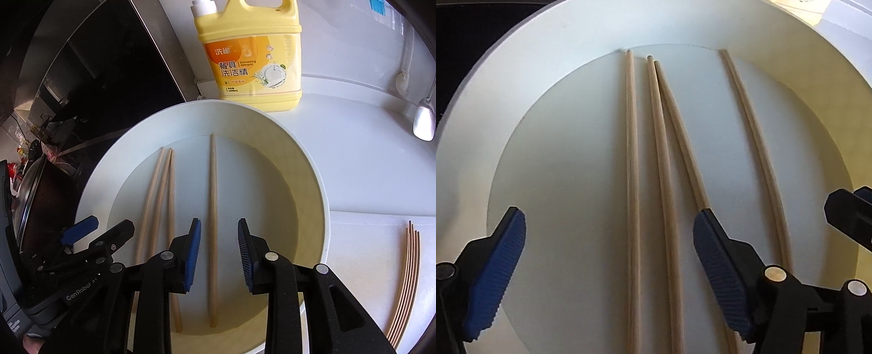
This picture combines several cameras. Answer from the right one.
Can you tell me whether the spot at (778, 201) or the spot at (693, 341) is closer to the camera?
The spot at (693, 341).
How far back from the lens is the spot at (740, 134)?
204 millimeters.
If you measured from the camera, would the spot at (663, 43) or the spot at (444, 128) be closer?
The spot at (444, 128).
Find the distance between the spot at (444, 128) and the spot at (472, 88).
26 millimeters.
Give me the range from the camera to the spot at (512, 321).
137 millimeters.
